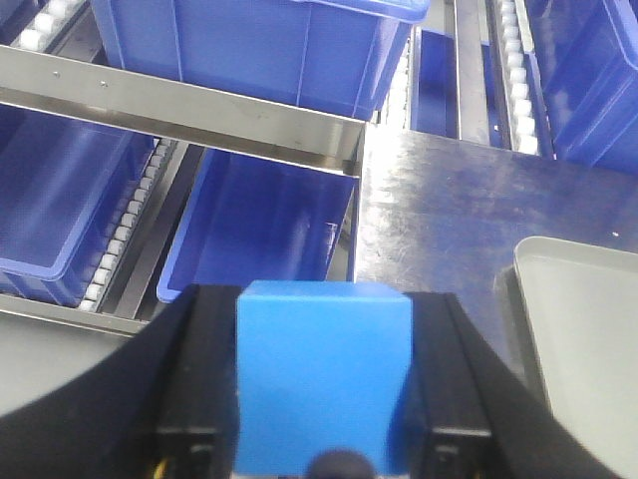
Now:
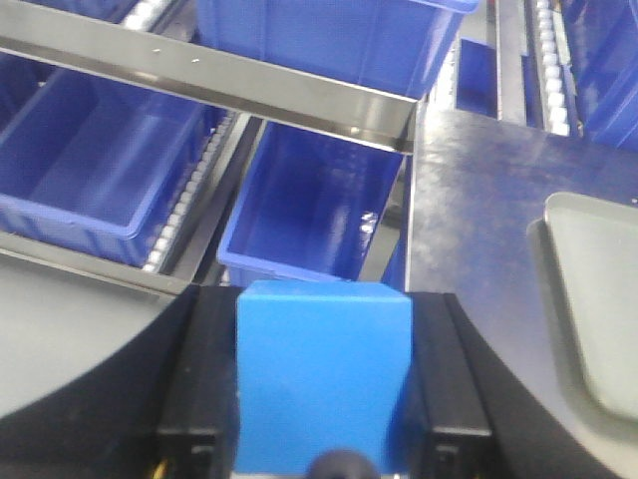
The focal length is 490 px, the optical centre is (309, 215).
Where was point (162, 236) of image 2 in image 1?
[102, 265]
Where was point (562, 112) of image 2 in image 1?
[530, 122]
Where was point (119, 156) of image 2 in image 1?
[52, 175]
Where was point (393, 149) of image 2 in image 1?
[344, 172]
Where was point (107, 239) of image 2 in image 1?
[31, 280]
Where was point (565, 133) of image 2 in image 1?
[534, 149]
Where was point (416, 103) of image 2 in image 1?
[364, 124]
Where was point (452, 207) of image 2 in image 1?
[404, 263]
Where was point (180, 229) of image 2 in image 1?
[122, 256]
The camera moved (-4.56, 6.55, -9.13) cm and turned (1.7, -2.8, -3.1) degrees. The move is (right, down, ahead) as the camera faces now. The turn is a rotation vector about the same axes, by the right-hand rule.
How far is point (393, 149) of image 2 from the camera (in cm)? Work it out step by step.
Same point in image 1: (344, 172)
Lens distortion: small
With the camera's turn undone = (344, 172) rotated by (-1.7, 2.8, 3.1) degrees = (370, 189)
Shift in y = 189 - 149 = 40 px
Pixels from centre = 189 - 215 = -26 px
Depth = (focal length * move down - pixels from centre * move ahead) / shift = (490 * 6.55 - (-26) * (-9.13)) / 40 = (3209.5 - 237.38) / 40 = 2972.12 / 40 = 74.3 cm
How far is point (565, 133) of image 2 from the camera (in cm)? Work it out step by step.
Same point in image 1: (534, 149)
Lens distortion: small
With the camera's turn undone = (534, 149) rotated by (-1.7, 2.8, 3.1) degrees = (566, 175)
Shift in y = 175 - 133 = 42 px
Pixels from centre = 175 - 215 = -40 px
Depth = (focal length * move down - pixels from centre * move ahead) / shift = (490 * 6.55 - (-40) * (-9.13)) / 42 = (3209.5 - 365.2) / 42 = 2844.3 / 42 = 67.7 cm
